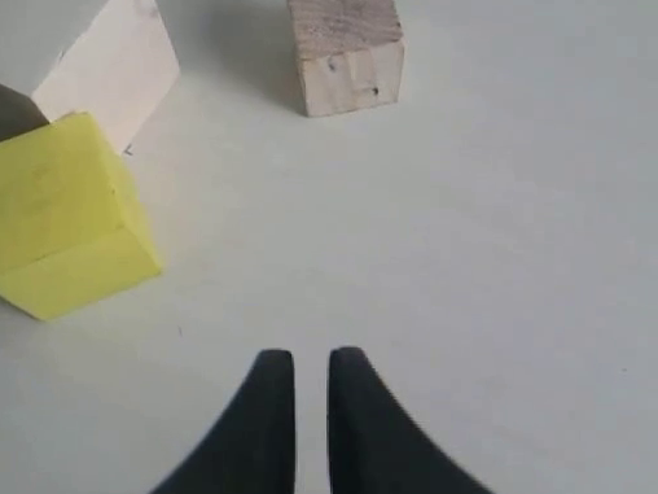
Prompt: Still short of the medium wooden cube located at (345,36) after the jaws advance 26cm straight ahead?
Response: No

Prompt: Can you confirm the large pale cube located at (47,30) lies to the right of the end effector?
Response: No

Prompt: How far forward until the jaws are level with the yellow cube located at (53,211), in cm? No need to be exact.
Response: 14

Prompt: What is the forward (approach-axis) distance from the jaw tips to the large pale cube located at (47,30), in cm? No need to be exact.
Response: 18

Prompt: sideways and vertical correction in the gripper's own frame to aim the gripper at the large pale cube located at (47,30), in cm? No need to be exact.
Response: 11 left / 5 up

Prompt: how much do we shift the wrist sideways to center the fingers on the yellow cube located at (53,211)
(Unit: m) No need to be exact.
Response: 0.10 left

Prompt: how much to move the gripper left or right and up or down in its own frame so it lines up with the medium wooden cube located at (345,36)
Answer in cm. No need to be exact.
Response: 2 right / 5 up

